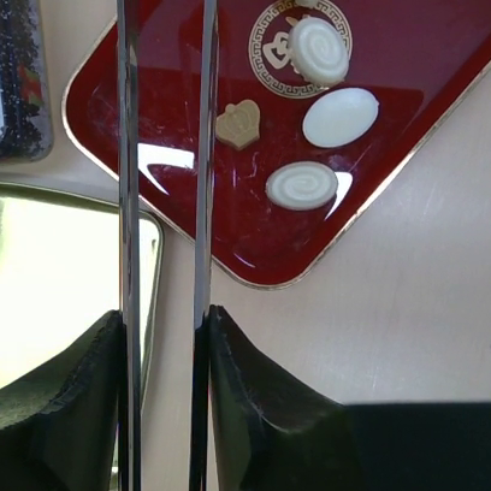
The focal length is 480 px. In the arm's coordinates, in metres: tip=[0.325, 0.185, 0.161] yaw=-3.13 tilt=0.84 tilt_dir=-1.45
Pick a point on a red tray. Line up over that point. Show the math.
Red tray: pixel (425, 29)
Where the gripper would land: (202, 282)
Offset right in the picture ≈ 0.121 m
Offset up in the picture ≈ 0.135 m
Picture right, in the arm's axes = (cos(yaw), sin(yaw)) = (cos(-3.13), sin(-3.13)) = (-1.000, -0.012)
Picture up, in the arm's axes = (-sin(yaw), cos(yaw)) = (0.012, -1.000)
Move = offset right * picture right + offset up * picture up = 0.121 * (-1.000, -0.012) + 0.135 * (0.012, -1.000) = (-0.119, -0.136) m
Target = tip + move = (0.325, 0.185) + (-0.119, -0.136) = (0.206, 0.049) m
Distance to move = sqrt((-0.119)^2 + (-0.136)^2) = 0.181 m
Lined up before moving (within 0.02 m)? 0.181 >= 0.02, so no
